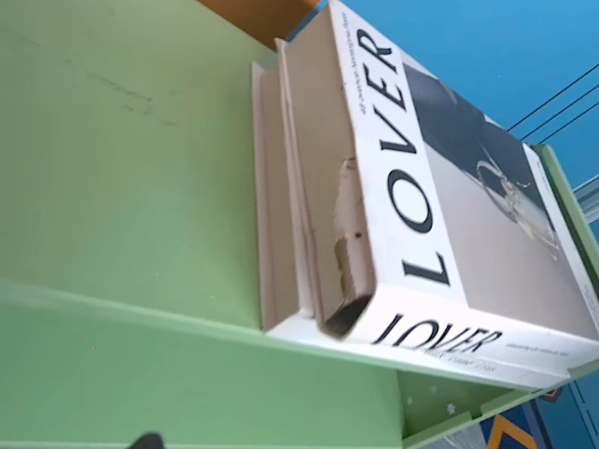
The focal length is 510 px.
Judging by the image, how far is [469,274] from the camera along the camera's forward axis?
24.8 centimetres

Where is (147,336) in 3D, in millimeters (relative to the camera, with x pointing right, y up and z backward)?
(-97, -68, -381)

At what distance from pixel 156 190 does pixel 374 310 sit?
107 millimetres

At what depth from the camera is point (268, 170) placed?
279mm

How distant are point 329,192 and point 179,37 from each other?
13.1 cm

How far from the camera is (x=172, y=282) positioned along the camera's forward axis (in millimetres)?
222

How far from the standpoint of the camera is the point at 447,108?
1.072 ft

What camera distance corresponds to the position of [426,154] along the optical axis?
0.902 feet

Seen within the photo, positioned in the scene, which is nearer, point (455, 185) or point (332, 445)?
point (455, 185)

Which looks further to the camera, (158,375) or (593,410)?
(593,410)

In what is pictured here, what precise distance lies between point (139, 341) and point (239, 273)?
0.160 meters

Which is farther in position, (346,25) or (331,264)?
(346,25)

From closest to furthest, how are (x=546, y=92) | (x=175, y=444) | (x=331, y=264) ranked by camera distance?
1. (x=331, y=264)
2. (x=175, y=444)
3. (x=546, y=92)

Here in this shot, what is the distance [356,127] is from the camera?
9.25 inches

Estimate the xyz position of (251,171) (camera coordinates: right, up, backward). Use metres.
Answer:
(-0.023, 0.028, -0.282)

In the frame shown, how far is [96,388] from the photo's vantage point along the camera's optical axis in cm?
34.6

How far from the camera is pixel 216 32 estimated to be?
1.058ft

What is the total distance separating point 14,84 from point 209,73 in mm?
102

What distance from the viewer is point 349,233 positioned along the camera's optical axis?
21.6 centimetres

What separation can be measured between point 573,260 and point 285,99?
25.2 centimetres

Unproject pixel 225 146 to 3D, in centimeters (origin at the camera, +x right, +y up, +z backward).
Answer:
(-3.6, 4.0, -27.9)

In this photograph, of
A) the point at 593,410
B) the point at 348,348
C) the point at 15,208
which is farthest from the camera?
the point at 593,410

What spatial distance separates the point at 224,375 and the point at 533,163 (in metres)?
0.298
